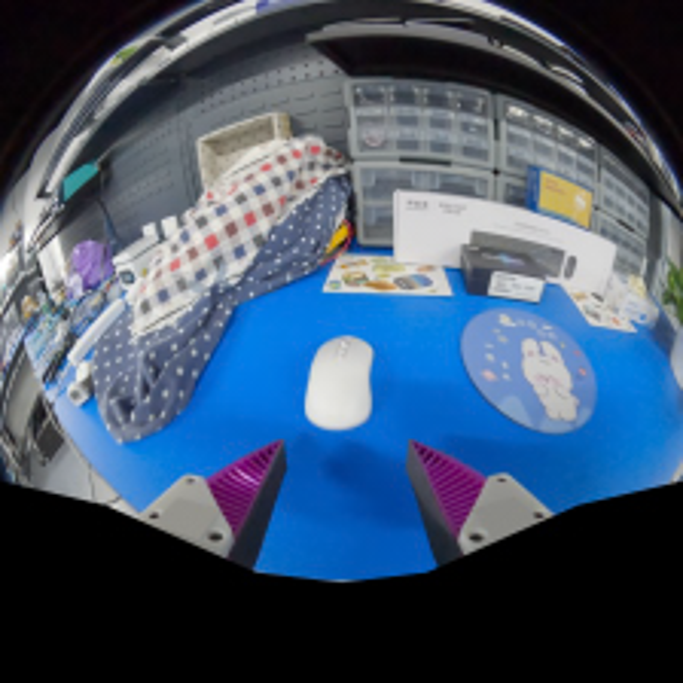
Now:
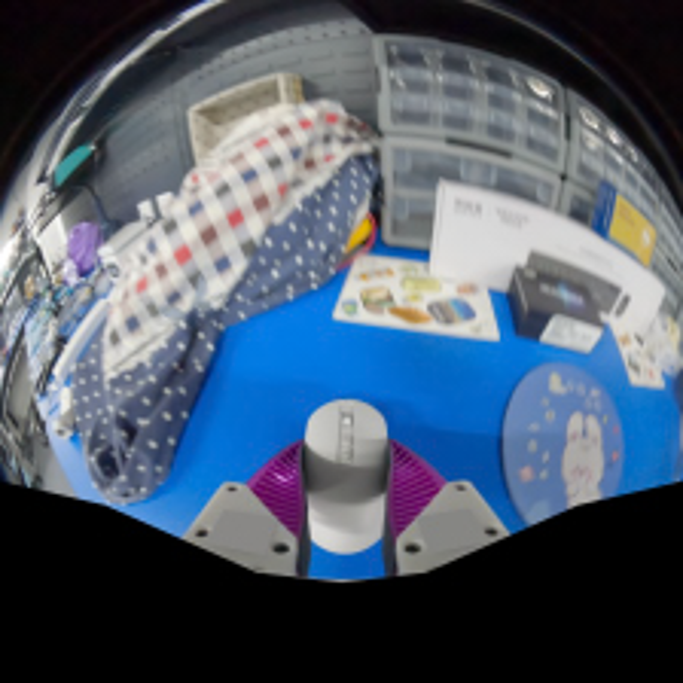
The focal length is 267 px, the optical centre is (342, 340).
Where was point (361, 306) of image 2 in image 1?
[343, 283]
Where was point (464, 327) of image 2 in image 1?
[424, 290]
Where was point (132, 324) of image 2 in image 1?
[163, 296]
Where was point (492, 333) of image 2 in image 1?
[446, 292]
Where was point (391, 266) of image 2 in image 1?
[365, 259]
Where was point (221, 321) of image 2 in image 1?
[235, 297]
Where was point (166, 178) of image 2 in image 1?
[170, 203]
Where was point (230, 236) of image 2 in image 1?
[246, 231]
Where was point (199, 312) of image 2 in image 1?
[220, 287]
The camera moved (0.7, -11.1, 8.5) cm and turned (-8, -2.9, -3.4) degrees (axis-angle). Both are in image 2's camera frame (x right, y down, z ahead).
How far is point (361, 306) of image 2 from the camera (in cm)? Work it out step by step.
Match in image 1: (343, 283)
Lens distortion: small
Corrected for the turn = (343, 283) rotated by (8, 2.9, 3.4) degrees = (362, 243)
Shift in y = 243 - 306 = -63 px
Pixels from centre = 243 - 340 = -97 px
Depth = (focal length · move down - pixels from centre · move ahead) / shift = (267 · (-11.1) - (-97) · 8.5) / (-63) = (-2963.7 - (-824.5)) / (-63) = -2139.2 / (-63) = 34.0 cm
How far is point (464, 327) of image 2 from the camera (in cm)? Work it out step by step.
Match in image 1: (424, 290)
Lens distortion: too large to triangulate
Estimated depth ≈ 30.2 cm
